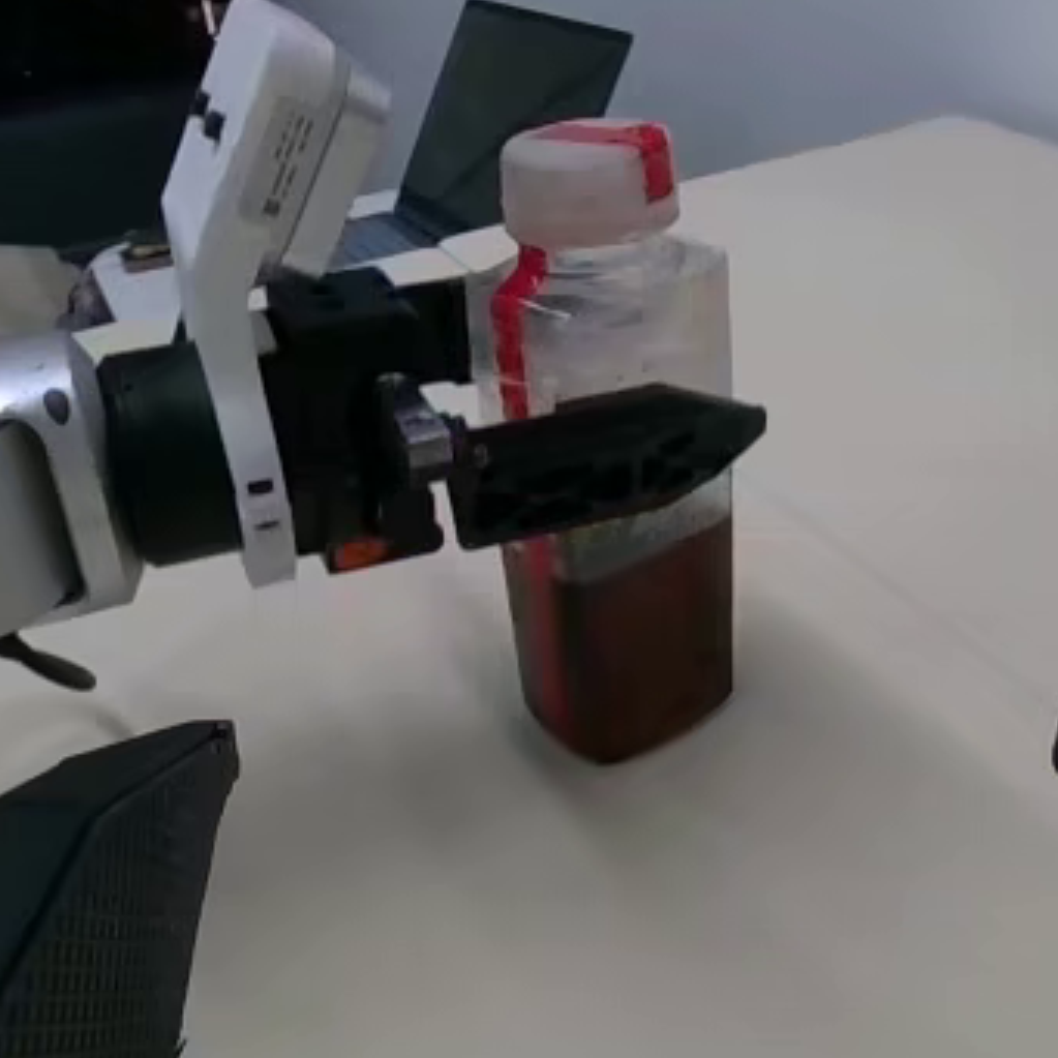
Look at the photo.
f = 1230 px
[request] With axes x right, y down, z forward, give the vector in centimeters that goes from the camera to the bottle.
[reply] (2.1, -7.5, 26.2)
